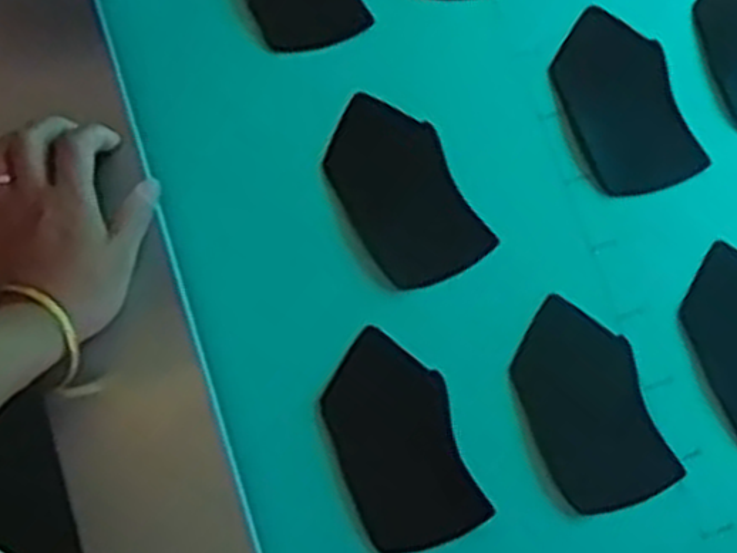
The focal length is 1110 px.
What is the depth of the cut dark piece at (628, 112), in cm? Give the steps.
Opposite edges: (587, 8), (665, 189)
True size ≈ 13.4 cm
Size in pixels = √((665 - 587)² + (189 - 8)²) = 197 px
Distance from the camera = focal length · true size / size in pixels = 1110 · 13.4 / 197 = 75.5 cm
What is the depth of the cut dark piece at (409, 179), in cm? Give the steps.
Opposite edges: (353, 96), (456, 275)
True size ≈ 13.6 cm
Size in pixels = √((456 - 353)² + (275 - 96)²) = 207 px
Distance from the camera = focal length · true size / size in pixels = 1110 · 13.6 / 207 = 72.9 cm
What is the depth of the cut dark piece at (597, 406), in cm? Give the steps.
Opposite edges: (545, 299), (634, 505)
True size ≈ 14.0 cm
Size in pixels = √((634 - 545)² + (505 - 299)²) = 224 px
Distance from the camera = focal length · true size / size in pixels = 1110 · 14.0 / 224 = 69.4 cm
